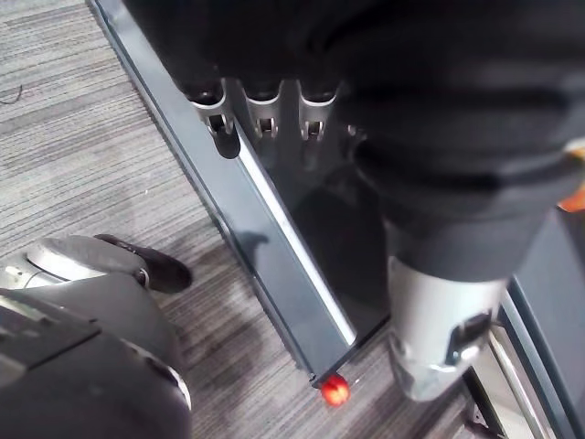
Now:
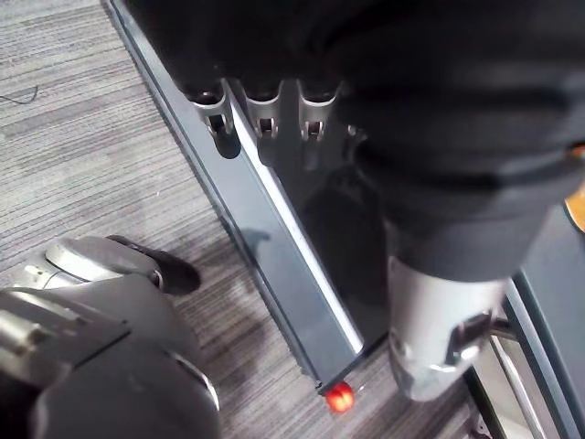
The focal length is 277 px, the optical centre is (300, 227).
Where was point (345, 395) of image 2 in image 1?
[341, 388]
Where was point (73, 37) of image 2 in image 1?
[57, 36]
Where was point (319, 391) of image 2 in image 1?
[313, 384]
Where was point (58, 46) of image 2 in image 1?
[42, 45]
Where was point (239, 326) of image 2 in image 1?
[233, 323]
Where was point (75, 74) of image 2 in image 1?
[60, 73]
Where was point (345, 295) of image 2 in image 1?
[337, 288]
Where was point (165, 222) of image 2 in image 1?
[155, 220]
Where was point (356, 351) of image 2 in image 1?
[348, 343]
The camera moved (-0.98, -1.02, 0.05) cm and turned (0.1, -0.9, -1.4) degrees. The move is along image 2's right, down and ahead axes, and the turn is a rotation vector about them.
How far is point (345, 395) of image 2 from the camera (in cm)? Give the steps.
In image 1: (341, 388)
Lens distortion: small
With the camera's turn undone = (341, 388) rotated by (-0.1, 0.9, 1.4) degrees = (342, 390)
Parallax in y = 390 - 395 = -5 px, too small to triangulate
Estimated depth: about 59.3 cm
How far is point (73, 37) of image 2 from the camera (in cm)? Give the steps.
In image 1: (57, 36)
Lens distortion: small
With the camera's turn undone = (57, 36) rotated by (-0.1, 0.9, 1.4) degrees = (70, 34)
Parallax in x = 70 - 73 = -3 px, too small to triangulate
Estimated depth: about 54.5 cm
